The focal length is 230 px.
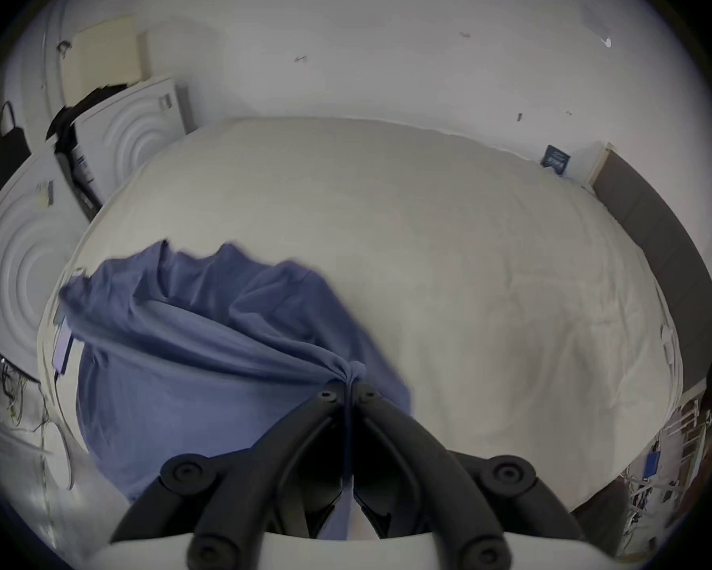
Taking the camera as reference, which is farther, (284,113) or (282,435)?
(284,113)

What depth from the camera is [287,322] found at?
0.216m

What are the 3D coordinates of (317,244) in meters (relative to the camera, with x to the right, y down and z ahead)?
(-0.049, -0.052, 0.289)

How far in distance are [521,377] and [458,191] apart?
0.353m

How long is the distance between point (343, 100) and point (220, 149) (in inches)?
24.32

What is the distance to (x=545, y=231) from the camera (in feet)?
1.253

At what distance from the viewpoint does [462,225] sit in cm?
34.2

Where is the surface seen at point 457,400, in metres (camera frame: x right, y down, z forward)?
(0.106, 0.121, 0.202)

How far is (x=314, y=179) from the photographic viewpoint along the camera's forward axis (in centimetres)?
36.9

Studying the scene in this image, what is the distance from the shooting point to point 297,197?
33.8cm

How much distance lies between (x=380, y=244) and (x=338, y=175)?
0.583ft

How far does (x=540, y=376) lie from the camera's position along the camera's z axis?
0.714 feet

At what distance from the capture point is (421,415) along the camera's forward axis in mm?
193

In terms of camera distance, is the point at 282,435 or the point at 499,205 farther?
the point at 499,205

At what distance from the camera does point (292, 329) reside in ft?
0.699

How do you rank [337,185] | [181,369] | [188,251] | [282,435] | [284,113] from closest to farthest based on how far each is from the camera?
[282,435] → [181,369] → [188,251] → [337,185] → [284,113]

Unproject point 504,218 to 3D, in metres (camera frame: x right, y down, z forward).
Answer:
(0.295, -0.130, 0.375)

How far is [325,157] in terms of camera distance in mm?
419

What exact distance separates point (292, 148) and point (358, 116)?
41.9 centimetres

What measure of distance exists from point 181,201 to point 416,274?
0.426m

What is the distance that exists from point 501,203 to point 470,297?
0.965 feet

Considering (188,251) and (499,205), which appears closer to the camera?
(188,251)

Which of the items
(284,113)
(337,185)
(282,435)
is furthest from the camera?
(284,113)
